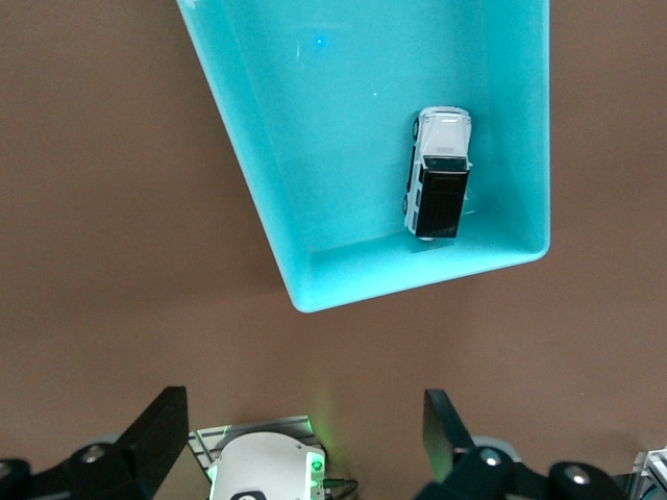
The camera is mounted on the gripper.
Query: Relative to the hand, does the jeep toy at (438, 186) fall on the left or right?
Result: right
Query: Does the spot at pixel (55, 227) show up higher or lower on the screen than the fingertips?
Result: higher
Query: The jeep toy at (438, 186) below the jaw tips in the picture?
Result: no
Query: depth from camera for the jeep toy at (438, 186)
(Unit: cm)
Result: 38.5
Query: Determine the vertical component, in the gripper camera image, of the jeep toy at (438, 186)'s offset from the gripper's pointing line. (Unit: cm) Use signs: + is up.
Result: 9.5
